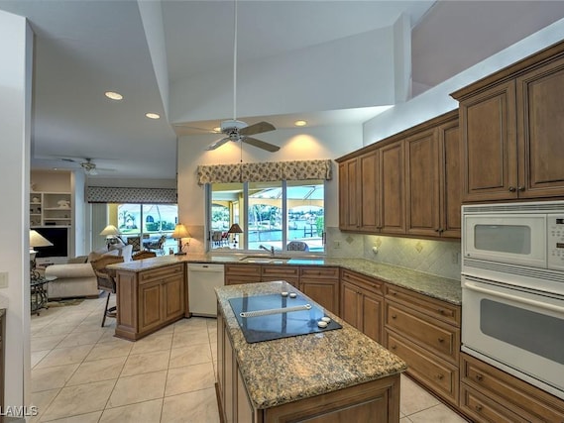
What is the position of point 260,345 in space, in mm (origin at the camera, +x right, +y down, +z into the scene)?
(-105, 652, 1316)

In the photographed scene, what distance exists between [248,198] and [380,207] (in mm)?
2383

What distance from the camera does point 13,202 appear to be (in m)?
1.91

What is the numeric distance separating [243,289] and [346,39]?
11.6 ft

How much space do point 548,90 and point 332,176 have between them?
2.95 meters

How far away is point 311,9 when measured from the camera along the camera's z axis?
10.5 feet

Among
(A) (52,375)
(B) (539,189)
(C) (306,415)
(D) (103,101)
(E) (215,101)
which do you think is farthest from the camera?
(E) (215,101)

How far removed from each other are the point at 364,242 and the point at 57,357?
13.4 ft

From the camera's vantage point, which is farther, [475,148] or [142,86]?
[142,86]

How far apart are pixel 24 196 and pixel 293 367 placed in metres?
2.22

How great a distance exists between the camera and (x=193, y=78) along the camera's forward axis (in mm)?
4027

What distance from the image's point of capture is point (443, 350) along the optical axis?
2.16 meters

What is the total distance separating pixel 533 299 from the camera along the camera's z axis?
61.0 inches

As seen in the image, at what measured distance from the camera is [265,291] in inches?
88.4

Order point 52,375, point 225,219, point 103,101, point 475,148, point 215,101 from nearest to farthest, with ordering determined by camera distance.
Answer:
point 475,148, point 52,375, point 103,101, point 215,101, point 225,219

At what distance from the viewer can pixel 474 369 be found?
192 cm

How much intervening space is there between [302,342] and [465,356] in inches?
58.2

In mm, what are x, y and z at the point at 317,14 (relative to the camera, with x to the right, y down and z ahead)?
(438, -2407, 3286)

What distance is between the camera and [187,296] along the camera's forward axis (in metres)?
4.13

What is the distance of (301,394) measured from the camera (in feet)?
3.16

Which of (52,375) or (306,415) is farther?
(52,375)

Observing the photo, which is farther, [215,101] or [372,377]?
[215,101]

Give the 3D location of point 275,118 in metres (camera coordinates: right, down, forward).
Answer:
(-0.10, -1.39, 4.04)
